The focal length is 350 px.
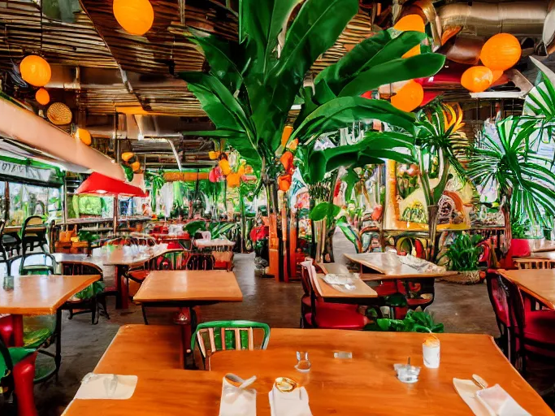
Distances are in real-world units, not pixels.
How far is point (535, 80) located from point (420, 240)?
10.7ft

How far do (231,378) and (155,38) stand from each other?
3.14 metres

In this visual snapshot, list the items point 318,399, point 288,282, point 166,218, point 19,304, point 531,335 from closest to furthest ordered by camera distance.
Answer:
point 318,399
point 19,304
point 531,335
point 288,282
point 166,218

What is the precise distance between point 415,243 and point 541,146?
2.63 m

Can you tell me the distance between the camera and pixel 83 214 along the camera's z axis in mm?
14241

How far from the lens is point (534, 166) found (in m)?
4.86

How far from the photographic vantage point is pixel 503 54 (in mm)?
2731

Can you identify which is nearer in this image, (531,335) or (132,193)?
(531,335)

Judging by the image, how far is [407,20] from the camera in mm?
2284

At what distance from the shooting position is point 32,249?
966 cm

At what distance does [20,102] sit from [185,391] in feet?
16.0

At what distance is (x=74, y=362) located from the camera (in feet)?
10.1

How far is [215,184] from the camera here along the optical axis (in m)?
16.4

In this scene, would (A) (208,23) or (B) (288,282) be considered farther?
(B) (288,282)

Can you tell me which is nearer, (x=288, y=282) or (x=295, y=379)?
(x=295, y=379)

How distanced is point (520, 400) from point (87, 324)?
4316mm

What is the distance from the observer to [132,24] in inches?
82.5

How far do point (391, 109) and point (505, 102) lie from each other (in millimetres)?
8227

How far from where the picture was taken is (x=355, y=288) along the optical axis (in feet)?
9.72

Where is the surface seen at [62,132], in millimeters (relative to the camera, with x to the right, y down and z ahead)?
(-3296, -1154, 5247)

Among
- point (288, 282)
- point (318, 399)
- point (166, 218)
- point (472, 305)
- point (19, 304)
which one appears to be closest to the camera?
point (318, 399)

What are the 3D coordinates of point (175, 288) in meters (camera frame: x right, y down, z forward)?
(-0.81, 0.63, 2.73)

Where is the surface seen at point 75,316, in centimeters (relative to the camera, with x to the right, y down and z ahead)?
(-260, 139, 440)
